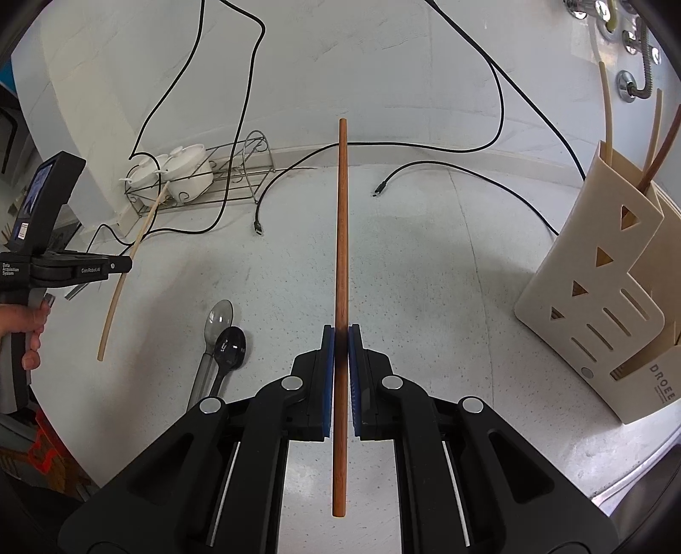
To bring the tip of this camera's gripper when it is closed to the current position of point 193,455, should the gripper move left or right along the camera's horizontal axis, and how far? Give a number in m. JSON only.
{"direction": "left", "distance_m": 0.038}

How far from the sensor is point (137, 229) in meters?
0.410

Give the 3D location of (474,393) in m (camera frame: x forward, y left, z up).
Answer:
(0.176, -0.112, -0.101)

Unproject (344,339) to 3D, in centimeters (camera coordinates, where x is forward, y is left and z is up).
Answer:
(12.2, -0.3, -3.3)

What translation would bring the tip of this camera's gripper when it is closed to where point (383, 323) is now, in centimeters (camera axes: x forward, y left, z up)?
(10.2, -3.9, -1.3)

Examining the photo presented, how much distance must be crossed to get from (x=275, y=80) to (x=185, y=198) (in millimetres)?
245

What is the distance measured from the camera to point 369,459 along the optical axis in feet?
0.519

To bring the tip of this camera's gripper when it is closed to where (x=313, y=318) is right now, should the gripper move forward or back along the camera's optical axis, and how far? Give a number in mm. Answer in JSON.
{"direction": "forward", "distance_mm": 115}

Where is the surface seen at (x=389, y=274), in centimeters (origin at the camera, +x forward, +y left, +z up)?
(26.5, -5.2, -0.5)

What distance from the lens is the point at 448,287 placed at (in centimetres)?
24.4

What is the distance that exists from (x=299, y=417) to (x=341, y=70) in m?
0.396

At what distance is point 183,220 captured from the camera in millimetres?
389

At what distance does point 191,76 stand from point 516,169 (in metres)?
0.577

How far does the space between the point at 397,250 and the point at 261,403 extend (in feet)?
0.790

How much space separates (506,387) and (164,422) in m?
0.319

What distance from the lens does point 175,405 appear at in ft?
0.643

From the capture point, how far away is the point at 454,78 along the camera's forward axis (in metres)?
0.270

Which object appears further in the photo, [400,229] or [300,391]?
[400,229]

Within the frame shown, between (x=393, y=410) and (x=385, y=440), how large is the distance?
0.424 ft

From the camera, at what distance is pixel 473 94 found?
0.281m

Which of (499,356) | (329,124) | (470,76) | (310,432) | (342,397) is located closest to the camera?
(310,432)

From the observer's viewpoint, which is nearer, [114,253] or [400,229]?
[400,229]

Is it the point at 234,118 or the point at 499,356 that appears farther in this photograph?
the point at 234,118

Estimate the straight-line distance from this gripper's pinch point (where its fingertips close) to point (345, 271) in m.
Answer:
0.036

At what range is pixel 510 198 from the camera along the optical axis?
31.8cm

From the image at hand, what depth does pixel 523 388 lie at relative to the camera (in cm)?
16.7

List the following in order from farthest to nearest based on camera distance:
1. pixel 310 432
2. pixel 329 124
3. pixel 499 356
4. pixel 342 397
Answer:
pixel 329 124 > pixel 499 356 > pixel 342 397 > pixel 310 432
